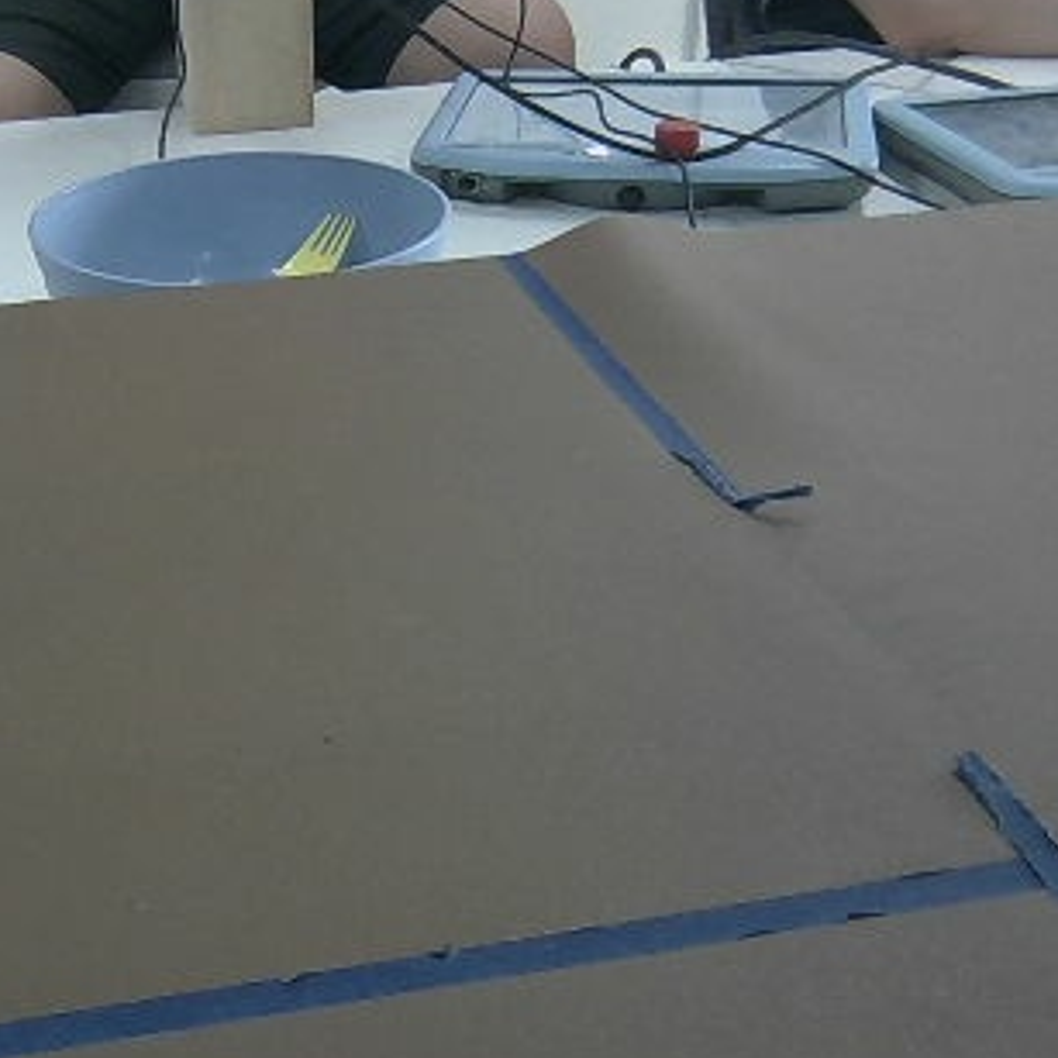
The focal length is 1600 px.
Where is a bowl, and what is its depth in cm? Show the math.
Position in the image: (194, 222)
Endpoints: (29, 237), (444, 196)
Size in pixels = sqrt((444 - 29)**2 + (237 - 196)**2) = 417 px
True size ~ 19.6 cm
Distance from the camera = focal length * true size / size in pixels = 1600 * 19.6 / 417 = 75.2 cm
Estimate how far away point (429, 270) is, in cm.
66.1
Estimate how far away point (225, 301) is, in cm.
64.1
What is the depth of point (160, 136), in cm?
118.6
